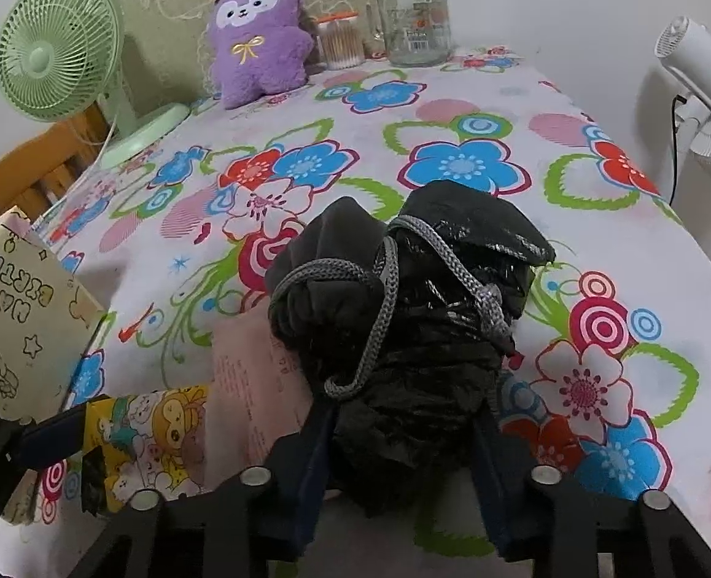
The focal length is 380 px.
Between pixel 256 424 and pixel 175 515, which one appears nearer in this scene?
pixel 175 515

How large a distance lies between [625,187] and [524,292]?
0.147m

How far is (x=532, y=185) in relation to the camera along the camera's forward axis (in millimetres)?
197

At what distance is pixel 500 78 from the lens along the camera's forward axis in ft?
1.087

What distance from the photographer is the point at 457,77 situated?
350mm

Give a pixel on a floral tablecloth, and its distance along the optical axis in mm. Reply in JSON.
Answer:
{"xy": [464, 90], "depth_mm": 318}

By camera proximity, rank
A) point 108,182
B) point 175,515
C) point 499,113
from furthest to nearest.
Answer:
point 108,182 > point 499,113 > point 175,515

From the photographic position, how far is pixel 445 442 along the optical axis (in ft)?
0.314

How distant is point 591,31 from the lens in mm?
421

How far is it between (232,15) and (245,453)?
521mm

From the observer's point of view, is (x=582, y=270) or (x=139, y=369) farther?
(x=139, y=369)

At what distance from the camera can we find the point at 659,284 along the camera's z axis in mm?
132

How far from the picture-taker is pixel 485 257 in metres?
0.106

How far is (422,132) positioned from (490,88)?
119 mm

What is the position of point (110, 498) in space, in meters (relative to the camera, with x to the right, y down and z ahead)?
(-0.098, 0.077, 0.106)

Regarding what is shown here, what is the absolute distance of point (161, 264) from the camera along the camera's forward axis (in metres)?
0.232

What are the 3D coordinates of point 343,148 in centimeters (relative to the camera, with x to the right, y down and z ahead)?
(-1.1, -10.6, 27.3)

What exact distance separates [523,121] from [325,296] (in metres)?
0.238
